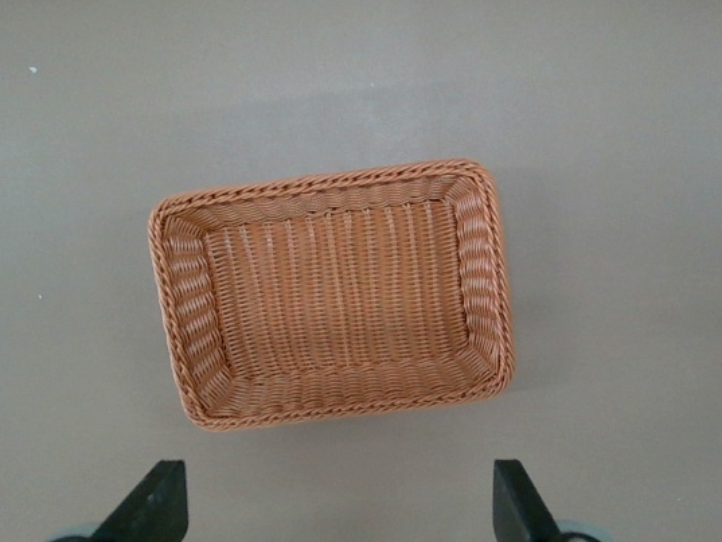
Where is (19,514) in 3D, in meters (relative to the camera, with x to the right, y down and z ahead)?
(-0.405, 0.289, 0.622)

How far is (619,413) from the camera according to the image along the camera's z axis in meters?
0.59

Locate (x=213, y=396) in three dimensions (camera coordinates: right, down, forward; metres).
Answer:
(-0.156, 0.132, 0.552)

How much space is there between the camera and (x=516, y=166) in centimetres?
55.4

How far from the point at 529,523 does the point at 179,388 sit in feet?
1.49

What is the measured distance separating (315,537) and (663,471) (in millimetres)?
419

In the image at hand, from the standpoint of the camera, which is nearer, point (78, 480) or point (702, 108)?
point (702, 108)

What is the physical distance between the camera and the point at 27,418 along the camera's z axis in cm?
60.6

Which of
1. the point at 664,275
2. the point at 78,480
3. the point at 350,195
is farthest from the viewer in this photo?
the point at 78,480

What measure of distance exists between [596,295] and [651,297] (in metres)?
0.06

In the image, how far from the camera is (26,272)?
0.58 meters

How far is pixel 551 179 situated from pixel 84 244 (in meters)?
0.51

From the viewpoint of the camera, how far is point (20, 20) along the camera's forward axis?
21.42 inches

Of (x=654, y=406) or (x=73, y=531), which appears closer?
(x=654, y=406)

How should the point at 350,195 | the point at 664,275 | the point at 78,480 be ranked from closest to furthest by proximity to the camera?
the point at 350,195 < the point at 664,275 < the point at 78,480

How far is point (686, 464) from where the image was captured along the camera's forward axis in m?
0.60

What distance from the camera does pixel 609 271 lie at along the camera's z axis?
570 millimetres

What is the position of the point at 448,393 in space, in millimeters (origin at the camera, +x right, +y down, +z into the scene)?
(88, 123, 520)

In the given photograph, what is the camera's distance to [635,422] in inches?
23.36

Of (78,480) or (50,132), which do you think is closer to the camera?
(50,132)

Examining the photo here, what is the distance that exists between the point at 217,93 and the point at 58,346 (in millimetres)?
335

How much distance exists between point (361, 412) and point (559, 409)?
24.0 centimetres

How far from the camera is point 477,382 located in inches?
20.65
